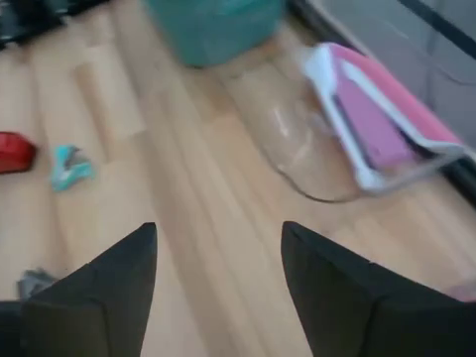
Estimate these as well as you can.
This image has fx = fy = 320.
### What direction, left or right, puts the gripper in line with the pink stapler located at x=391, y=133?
right

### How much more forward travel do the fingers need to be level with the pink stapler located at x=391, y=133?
approx. 190 mm

